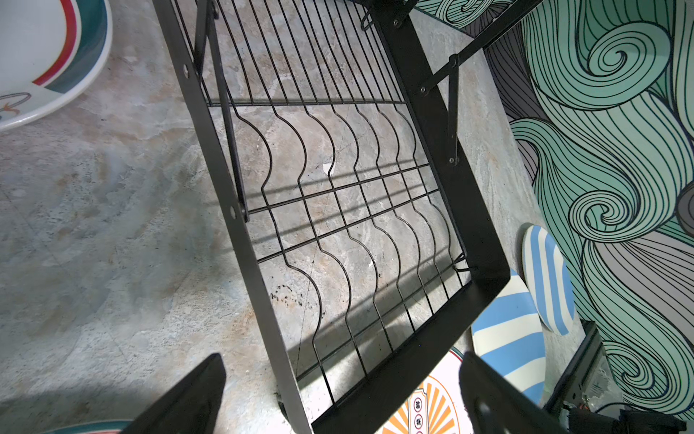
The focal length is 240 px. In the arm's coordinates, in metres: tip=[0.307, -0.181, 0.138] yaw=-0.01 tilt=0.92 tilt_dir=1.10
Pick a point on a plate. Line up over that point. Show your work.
Plate: pixel (56, 35)
Going straight down, the gripper lands at: (264, 334)
Error right in the picture ≈ -0.163 m
Error up in the picture ≈ 0.186 m
Picture right, in the arm's axes = (cos(yaw), sin(yaw)) = (cos(-0.01), sin(-0.01)) = (1.000, -0.010)
Picture up, in the arm's axes = (-sin(yaw), cos(yaw)) = (0.010, 1.000)
Move = error right · picture right + error up · picture up = -0.163 · (1.000, -0.010) + 0.186 · (0.010, 1.000) = (-0.161, 0.188) m
Goal = tip + move = (0.307, -0.181) + (-0.161, 0.188) = (0.146, 0.007) m
Distance to move = √((-0.161)² + 0.188²) = 0.248 m
Already lined up (within 0.02 m)? 0.248 ≥ 0.02, so no
